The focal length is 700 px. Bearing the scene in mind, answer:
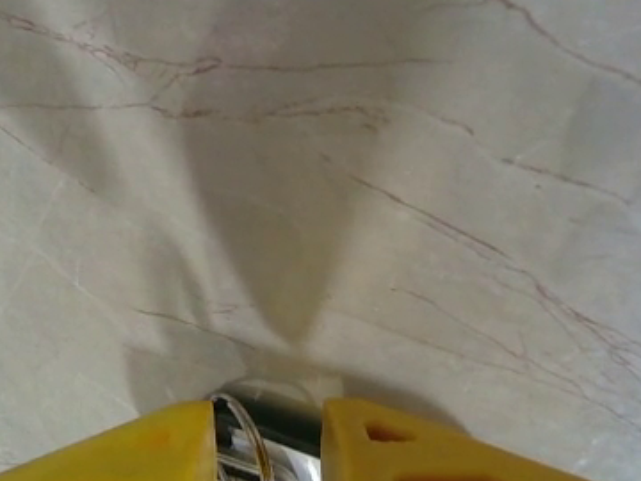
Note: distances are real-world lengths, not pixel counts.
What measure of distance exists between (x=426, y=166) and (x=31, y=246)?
6.1 cm

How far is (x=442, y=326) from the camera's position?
8.4cm

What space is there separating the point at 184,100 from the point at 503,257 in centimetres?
3.8

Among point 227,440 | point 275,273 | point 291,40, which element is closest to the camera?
point 291,40

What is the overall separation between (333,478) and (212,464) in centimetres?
1.8

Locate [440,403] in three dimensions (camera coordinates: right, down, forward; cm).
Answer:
(1.5, 2.0, 9.2)

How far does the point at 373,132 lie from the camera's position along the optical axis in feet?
0.231

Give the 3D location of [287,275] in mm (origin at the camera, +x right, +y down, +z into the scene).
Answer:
(-4, 4, 87)

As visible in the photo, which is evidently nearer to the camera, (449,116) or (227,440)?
(449,116)

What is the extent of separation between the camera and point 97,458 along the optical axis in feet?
0.245

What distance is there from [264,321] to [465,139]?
39 millimetres

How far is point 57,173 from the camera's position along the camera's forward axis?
8.8 centimetres

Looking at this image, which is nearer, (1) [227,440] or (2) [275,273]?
(2) [275,273]

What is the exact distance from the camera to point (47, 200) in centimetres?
9.2

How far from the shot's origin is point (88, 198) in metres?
0.089

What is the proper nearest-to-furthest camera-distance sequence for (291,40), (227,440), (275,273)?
(291,40)
(275,273)
(227,440)

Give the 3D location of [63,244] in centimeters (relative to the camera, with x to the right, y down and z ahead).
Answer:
(-3.7, 0.1, 9.7)

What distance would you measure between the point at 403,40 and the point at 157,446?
2.01 inches

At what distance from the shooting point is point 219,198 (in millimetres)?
82

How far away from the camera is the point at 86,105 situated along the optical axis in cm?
8.0

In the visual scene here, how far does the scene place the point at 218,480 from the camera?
0.114 m

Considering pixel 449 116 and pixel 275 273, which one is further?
pixel 275 273
